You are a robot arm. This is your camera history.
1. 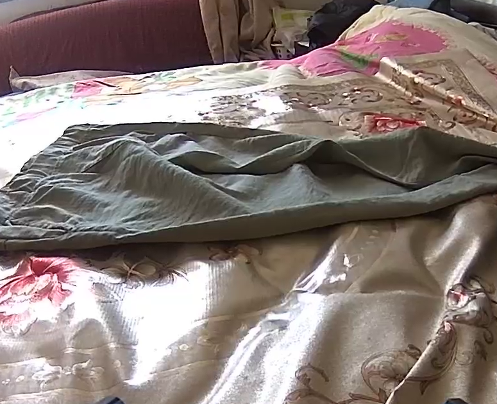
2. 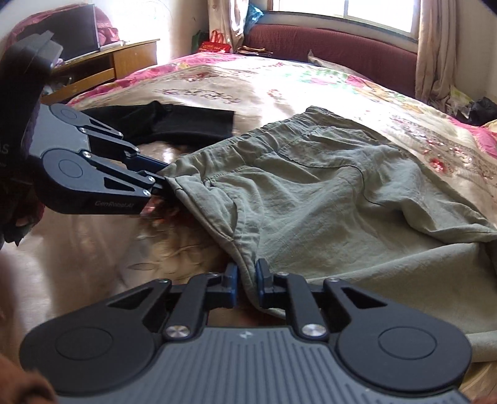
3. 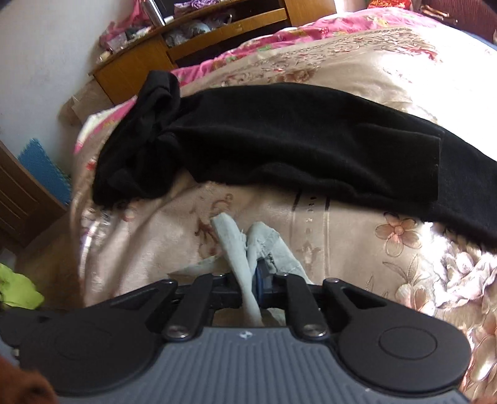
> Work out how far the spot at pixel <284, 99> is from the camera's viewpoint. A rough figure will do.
26 centimetres.
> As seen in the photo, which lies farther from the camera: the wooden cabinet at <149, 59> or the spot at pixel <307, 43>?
It would be the wooden cabinet at <149, 59>.
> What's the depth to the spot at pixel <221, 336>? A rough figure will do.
It's roughly 5 centimetres from the lens.
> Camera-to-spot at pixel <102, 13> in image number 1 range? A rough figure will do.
204 centimetres.
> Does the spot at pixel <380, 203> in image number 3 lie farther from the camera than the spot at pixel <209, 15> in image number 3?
No.
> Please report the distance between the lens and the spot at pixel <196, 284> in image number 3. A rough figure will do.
About 9 centimetres.
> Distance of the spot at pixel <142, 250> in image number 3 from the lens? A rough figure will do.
About 24 centimetres from the camera.
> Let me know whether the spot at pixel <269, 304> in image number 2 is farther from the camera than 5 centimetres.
Yes.
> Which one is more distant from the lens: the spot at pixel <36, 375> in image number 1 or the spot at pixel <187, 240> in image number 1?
The spot at pixel <187, 240> in image number 1 is the farther one.
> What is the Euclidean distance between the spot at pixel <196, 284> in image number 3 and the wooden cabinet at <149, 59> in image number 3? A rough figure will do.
I get 111 centimetres.
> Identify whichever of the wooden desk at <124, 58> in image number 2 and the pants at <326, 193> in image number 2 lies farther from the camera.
The wooden desk.
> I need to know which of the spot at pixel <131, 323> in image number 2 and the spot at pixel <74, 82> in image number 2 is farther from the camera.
The spot at pixel <74, 82> in image number 2 is further.
